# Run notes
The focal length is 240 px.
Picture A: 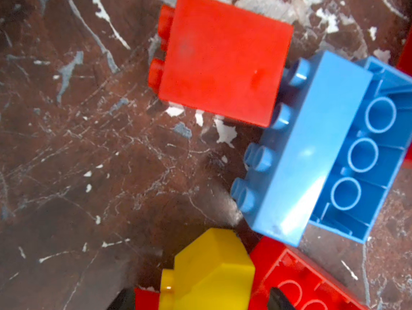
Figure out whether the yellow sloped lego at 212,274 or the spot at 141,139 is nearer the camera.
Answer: The yellow sloped lego at 212,274.
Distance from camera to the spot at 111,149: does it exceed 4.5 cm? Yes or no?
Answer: Yes.
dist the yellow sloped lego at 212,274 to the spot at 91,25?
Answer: 10.5 cm.
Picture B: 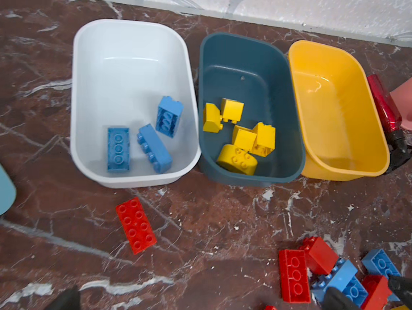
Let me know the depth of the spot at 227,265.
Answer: 34.2 cm.
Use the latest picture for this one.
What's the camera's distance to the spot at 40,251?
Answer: 29.3 cm.
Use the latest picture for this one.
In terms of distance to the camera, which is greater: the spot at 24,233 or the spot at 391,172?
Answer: The spot at 391,172.
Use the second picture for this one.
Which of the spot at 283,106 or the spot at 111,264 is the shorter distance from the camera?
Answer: The spot at 111,264.
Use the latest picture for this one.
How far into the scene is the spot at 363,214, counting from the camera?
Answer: 43.2 cm.
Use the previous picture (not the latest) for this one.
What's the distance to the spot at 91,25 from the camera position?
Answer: 10.2 cm.
